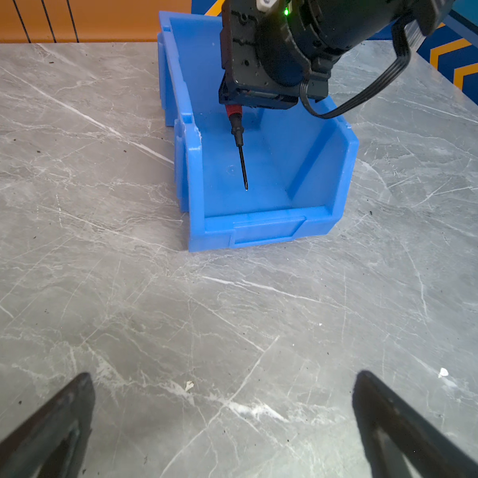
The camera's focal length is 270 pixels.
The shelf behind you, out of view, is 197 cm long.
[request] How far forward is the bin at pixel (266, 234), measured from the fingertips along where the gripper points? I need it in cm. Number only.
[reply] 17.4
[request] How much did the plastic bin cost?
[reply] Can't tell from the photo
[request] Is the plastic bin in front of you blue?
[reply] Yes, the plastic bin is blue.
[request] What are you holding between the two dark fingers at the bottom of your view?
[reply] Nothing
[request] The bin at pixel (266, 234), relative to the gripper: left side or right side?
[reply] right
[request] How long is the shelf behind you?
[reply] The shelf behind you is 197 cm long.
